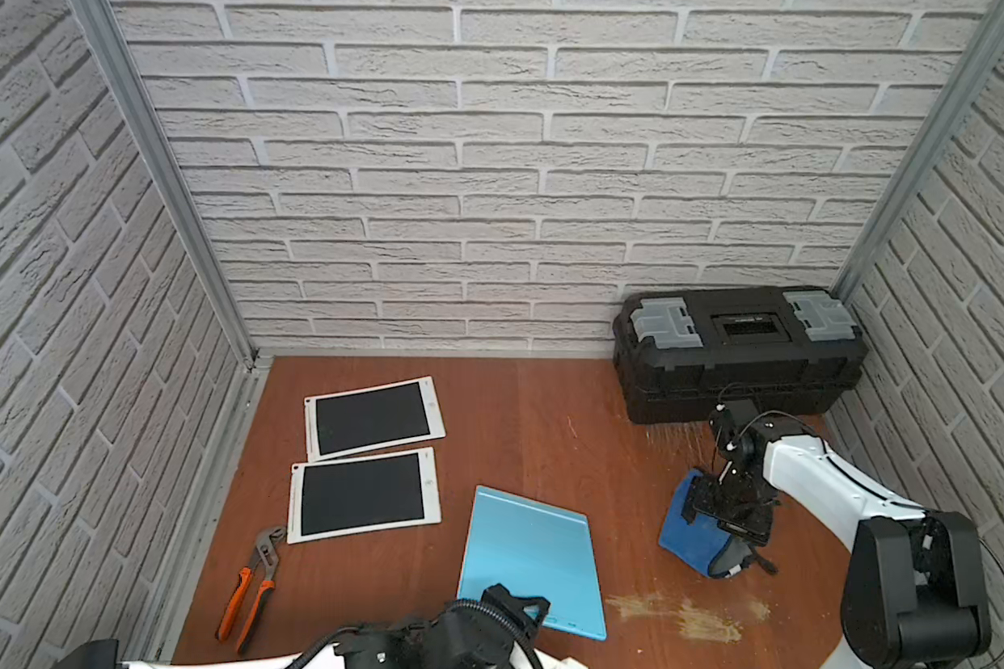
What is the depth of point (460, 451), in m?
1.076
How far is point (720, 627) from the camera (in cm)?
88.2
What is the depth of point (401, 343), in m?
1.255
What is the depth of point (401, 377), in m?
1.205
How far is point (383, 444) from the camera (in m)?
1.080
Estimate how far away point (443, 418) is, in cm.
112.0
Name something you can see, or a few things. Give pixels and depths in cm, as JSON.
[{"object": "small white drawing tablet", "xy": [379, 417], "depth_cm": 112.6}, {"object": "black plastic toolbox", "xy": [685, 354], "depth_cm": 99.9}]
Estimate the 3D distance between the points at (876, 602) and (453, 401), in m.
0.796
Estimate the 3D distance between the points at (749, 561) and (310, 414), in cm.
81.6
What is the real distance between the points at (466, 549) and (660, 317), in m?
0.554
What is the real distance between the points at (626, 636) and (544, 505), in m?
0.232
